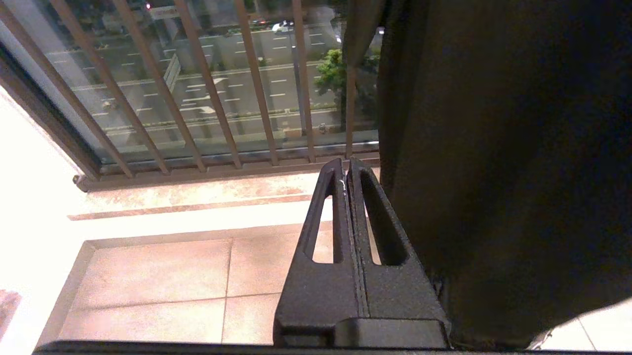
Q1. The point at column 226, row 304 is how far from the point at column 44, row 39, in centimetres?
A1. 95.5

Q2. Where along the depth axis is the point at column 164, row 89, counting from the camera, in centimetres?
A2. 91.3

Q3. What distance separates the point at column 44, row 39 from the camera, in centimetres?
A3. 79.6

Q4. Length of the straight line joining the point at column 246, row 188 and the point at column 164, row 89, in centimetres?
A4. 41.4

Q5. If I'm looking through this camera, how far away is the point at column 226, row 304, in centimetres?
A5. 118.2

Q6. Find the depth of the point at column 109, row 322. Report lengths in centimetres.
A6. 116.1

